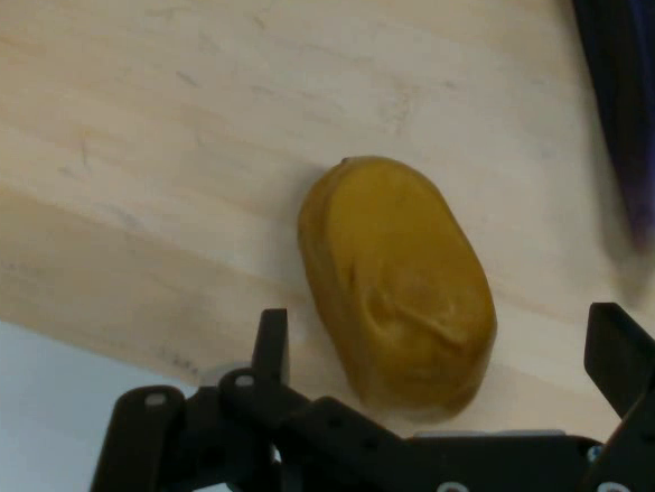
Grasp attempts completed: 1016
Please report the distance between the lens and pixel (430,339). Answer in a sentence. Pixel (430,339) has a depth from the camera of 8.2 inches.
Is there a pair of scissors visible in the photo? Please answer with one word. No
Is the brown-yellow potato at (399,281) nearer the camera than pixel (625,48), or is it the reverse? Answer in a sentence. Checking the brown-yellow potato at (399,281) against pixel (625,48), the one with less depth is the brown-yellow potato at (399,281).
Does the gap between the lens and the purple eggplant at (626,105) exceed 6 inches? yes
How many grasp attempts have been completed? A total of 1016 grasp attempts have been completed.
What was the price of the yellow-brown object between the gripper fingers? The photo cannot show that.
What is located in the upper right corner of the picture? It is a dark purple, elongated object that resembles an eggplant.
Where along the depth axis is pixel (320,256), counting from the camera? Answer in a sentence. The distance from the camera to pixel (320,256) is 8.9 inches.
